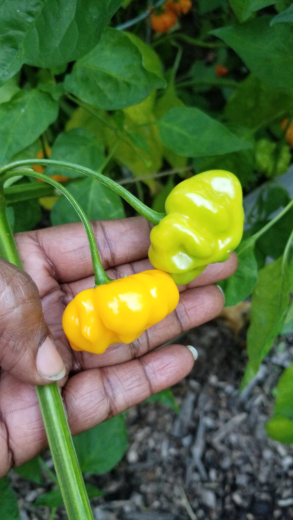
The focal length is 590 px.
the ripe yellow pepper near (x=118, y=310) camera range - 9.2 inches
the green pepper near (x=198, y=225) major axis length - 2.0 inches
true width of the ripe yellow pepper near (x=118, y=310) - 1.0 inches
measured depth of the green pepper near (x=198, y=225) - 9.9 inches
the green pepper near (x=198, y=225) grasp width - 1.4 inches
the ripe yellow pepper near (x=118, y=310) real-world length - 1.9 inches
